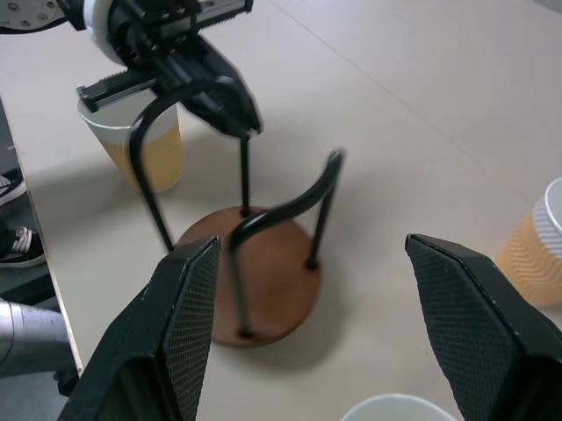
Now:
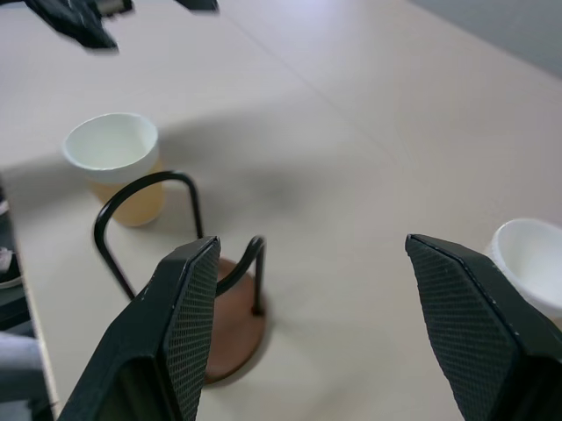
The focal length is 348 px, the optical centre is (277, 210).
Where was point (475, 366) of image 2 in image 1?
on the gripper
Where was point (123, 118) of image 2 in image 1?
hidden
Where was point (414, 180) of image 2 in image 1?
[446, 142]
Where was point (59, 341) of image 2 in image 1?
[81, 309]
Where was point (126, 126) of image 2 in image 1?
hidden
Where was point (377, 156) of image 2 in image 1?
[405, 118]
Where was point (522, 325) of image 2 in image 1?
on the gripper
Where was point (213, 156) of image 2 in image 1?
hidden
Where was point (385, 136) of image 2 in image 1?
[412, 97]
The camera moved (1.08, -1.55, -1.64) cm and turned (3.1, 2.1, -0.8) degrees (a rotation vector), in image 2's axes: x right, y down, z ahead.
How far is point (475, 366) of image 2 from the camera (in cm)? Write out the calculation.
Match in image 1: it moves with the camera, so can't triangulate
Depth: about 6.9 cm
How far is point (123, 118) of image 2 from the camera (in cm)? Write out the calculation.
Match in image 1: hidden, so can't triangulate
Depth: about 30.0 cm
